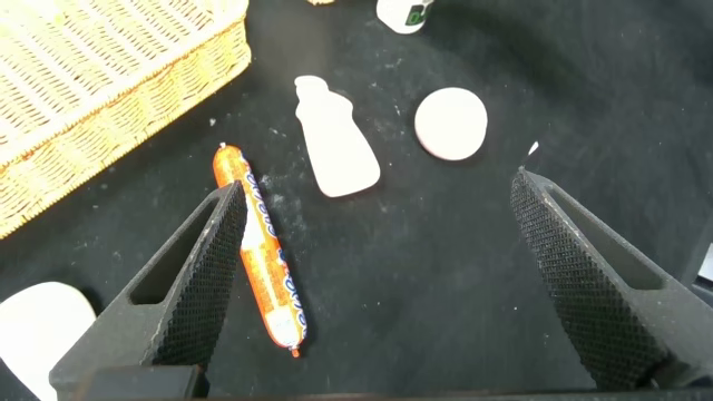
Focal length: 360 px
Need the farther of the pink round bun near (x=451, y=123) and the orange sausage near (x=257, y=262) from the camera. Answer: The pink round bun is farther.
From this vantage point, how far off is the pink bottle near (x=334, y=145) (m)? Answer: That's 0.308 m.
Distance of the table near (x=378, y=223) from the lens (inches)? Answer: It's roughly 12.4 in from the lens.
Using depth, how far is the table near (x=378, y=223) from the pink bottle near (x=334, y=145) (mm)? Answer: About 77 mm.
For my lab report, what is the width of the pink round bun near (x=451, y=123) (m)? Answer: Probably around 0.066 m.
